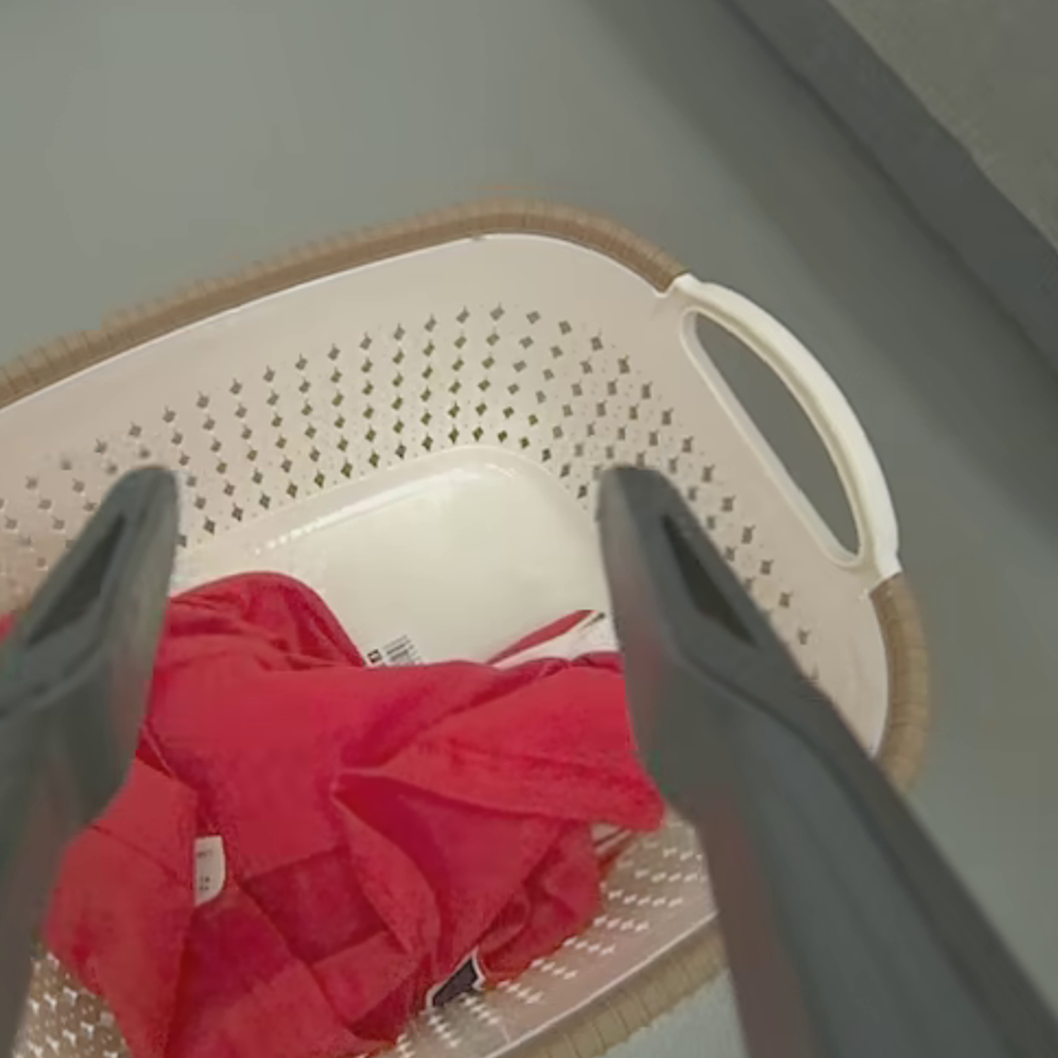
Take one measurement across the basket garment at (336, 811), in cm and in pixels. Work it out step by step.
Real size: about 16.3 cm
Opposite edges: (248, 572), (413, 1017)
Size in pixels = sqrt((413 - 248)^2 + (1017 - 572)^2) = 475 px
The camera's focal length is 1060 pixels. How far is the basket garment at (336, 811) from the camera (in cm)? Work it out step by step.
Distance = focal length * real size / size in pixels = 1060 * 16.3 / 475 = 36.4 cm
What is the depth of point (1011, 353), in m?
0.540
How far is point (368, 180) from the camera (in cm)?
55.2
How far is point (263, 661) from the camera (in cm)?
37.8
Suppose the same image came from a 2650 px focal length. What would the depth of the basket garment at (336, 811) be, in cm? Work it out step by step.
Distance = focal length * real size / size in pixels = 2650 * 16.3 / 475 = 90.9 cm
